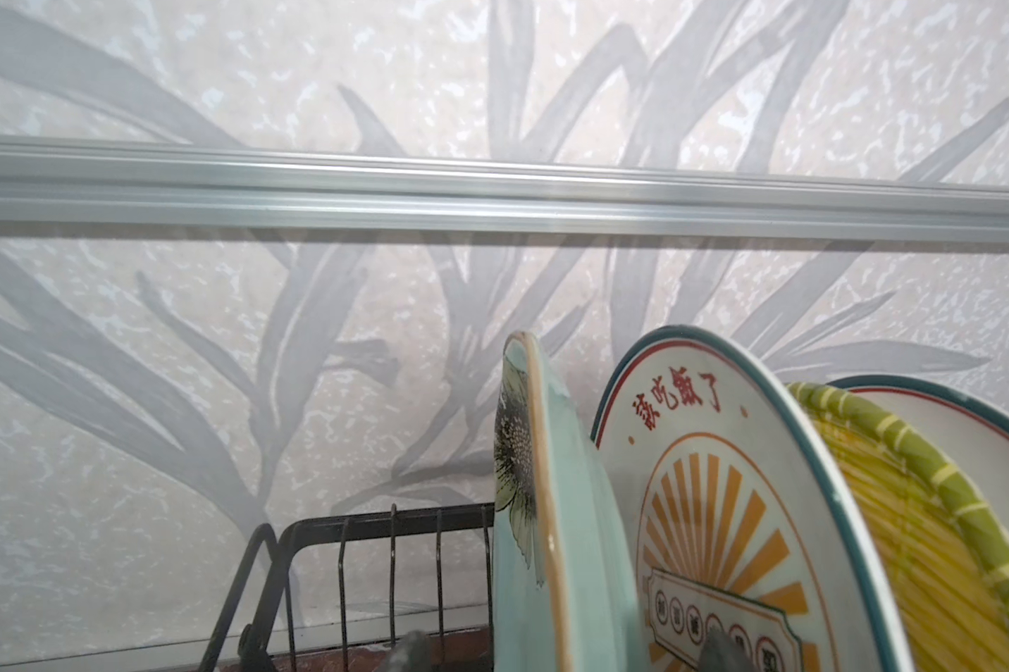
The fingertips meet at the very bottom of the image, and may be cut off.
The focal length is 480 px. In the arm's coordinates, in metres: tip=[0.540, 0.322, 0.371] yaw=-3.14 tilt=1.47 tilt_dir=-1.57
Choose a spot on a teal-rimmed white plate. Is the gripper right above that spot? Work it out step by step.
Teal-rimmed white plate: at (753, 549)
Going straight down, the gripper lands at: (564, 652)
Offset right in the picture ~ 0.058 m
Offset up in the picture ~ 0.045 m
Picture right, in the arm's axes = (cos(yaw), sin(yaw)) = (cos(-3.14), sin(-3.14)) = (-1.000, -0.002)
Picture up, in the arm's axes = (-sin(yaw), cos(yaw)) = (0.002, -1.000)
Move = offset right * picture right + offset up * picture up = 0.058 * (-1.000, -0.002) + 0.045 * (0.002, -1.000) = (-0.058, -0.045) m
Goal = tip + move = (0.540, 0.322) + (-0.058, -0.045) = (0.482, 0.277) m
Distance to move = sqrt((-0.058)**2 + (-0.045)**2) = 0.073 m
Lined up (within 0.02 m)? 0.073 >= 0.02, so no
